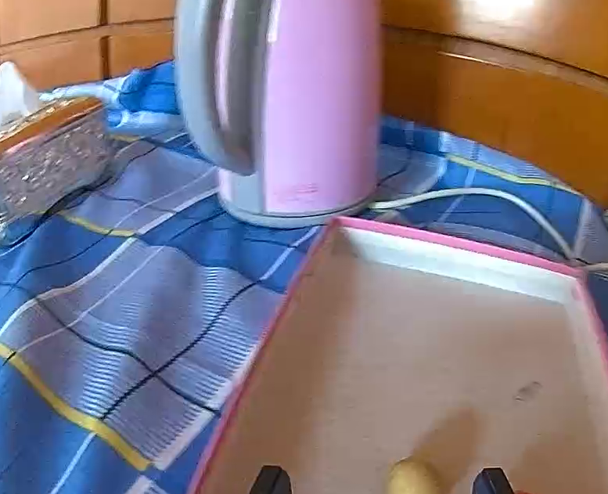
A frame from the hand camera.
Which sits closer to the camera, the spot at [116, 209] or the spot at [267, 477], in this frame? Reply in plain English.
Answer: Weighing the spot at [116, 209] against the spot at [267, 477] for camera distance, the nearer is the spot at [267, 477].
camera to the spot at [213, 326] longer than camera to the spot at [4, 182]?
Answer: No
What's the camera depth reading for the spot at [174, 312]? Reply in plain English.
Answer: Judging by eye, the spot at [174, 312] is 29.7 centimeters from the camera.
